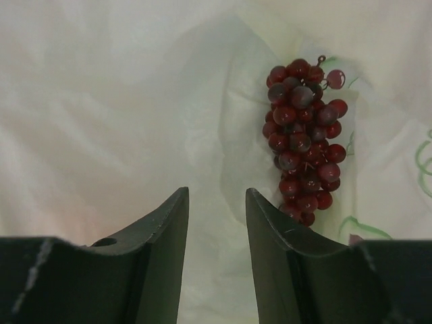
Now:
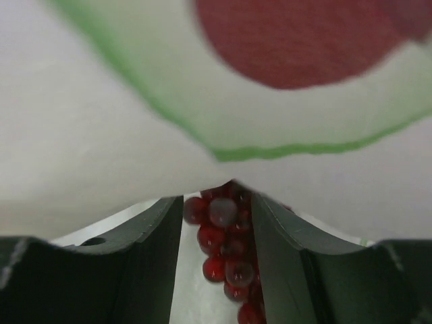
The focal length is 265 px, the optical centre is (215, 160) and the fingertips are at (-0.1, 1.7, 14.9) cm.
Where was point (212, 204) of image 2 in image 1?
[295, 90]
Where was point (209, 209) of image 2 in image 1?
[292, 93]
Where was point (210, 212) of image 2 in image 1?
[292, 95]
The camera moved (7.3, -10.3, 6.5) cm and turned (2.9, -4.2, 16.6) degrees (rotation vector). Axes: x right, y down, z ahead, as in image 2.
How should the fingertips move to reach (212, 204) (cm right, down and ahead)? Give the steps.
In image 1: (295, 90)
Lens distortion: small
Corrected for the turn = (295, 90) rotated by (-2.9, 4.2, -16.6) degrees = (293, 80)
Parallax in y = 80 − 204 = -124 px
Pixels from centre = 80 − 160 = -80 px
Depth = (focal length × move down − pixels from centre × move ahead) ÷ parallax = (265 × (-10.3) − (-80) × 6.5) ÷ (-124) = (-2729.5 − (-520)) ÷ (-124) = -2209.5 ÷ (-124) = 17.8 cm
Right of the camera = (x − centre x) × depth ÷ focal length = (212 − 215) × 17.8 ÷ 265 = -0.2 cm
Down from the camera = (y − centre y) × depth ÷ focal length = (204 − 160) × 17.8 ÷ 265 = 3.0 cm
From the fingertips = (right, down, depth) − fingertips = (-0.2, 3.0, 17.8) − (-0.1, 1.7, 14.9) = (-0.1, 1.3, 2.9) cm
Between the fingers? no
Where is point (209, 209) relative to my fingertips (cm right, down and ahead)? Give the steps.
In image 1: (292, 93)
Lens distortion: small
Corrected for the turn = (292, 93) rotated by (-2.9, 4.2, -16.6) degrees = (291, 84)
Parallax in y = 84 − 209 = -125 px
Pixels from centre = 84 − 160 = -76 px
Depth = (focal length × move down − pixels from centre × move ahead) ÷ parallax = (265 × (-10.3) − (-76) × 6.5) ÷ (-125) = (-2729.5 − (-494)) ÷ (-125) = -2235.5 ÷ (-125) = 17.9 cm
Right of the camera = (x − centre x) × depth ÷ focal length = (209 − 215) × 17.9 ÷ 265 = -0.4 cm
Down from the camera = (y − centre y) × depth ÷ focal length = (209 − 160) × 17.9 ÷ 265 = 3.3 cm
From the fingertips = (right, down, depth) − fingertips = (-0.4, 3.3, 17.9) − (-0.1, 1.7, 14.9) = (-0.3, 1.6, 3.0) cm
Between the fingers? no
